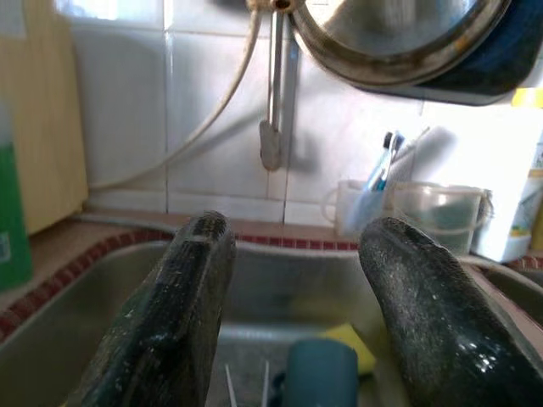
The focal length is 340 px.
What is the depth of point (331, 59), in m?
0.44
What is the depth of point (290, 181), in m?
0.53
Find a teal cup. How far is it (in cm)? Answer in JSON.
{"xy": [318, 377], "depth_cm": 35.2}
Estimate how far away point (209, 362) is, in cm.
7.3
